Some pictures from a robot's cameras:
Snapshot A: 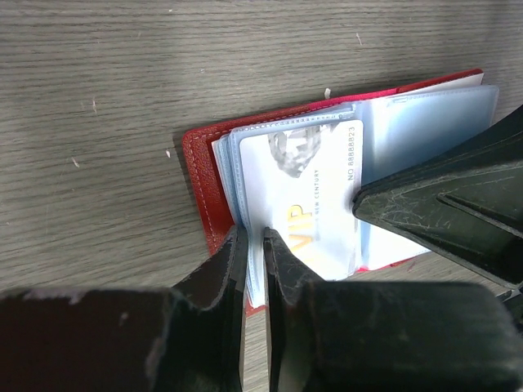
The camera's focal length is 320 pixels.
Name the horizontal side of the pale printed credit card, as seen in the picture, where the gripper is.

left

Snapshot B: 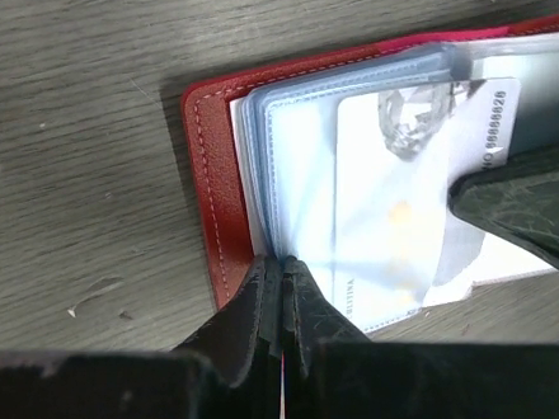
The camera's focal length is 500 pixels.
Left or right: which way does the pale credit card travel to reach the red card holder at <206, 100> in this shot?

left

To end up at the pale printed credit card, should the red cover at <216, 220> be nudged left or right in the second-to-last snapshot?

right

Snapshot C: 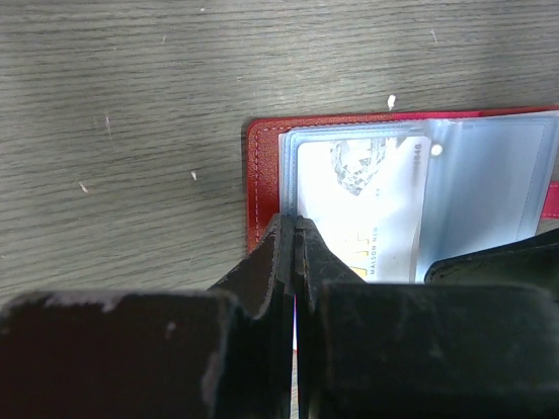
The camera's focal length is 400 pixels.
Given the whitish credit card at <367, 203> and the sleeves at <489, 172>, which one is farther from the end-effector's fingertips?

sleeves

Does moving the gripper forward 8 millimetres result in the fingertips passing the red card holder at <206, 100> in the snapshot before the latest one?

no

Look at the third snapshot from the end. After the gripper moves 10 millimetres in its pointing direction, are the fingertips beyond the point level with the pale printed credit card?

no

